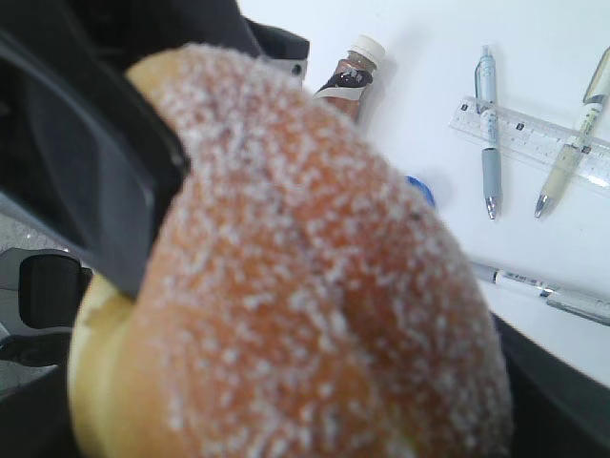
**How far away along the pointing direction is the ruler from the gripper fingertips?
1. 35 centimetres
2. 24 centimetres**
2

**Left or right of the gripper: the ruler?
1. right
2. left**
1

